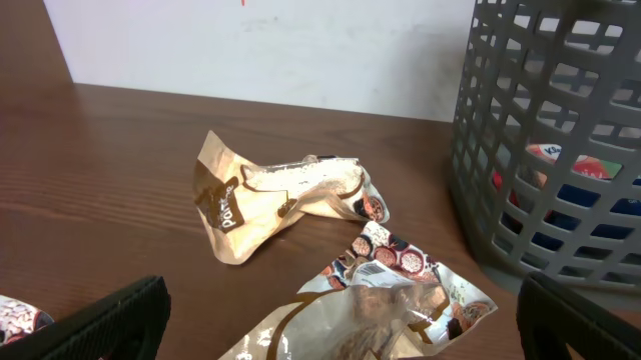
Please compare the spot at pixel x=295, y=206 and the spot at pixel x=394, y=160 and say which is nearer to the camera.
The spot at pixel x=295, y=206
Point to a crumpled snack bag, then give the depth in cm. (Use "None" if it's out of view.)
x=402, y=299, 22.2 cm
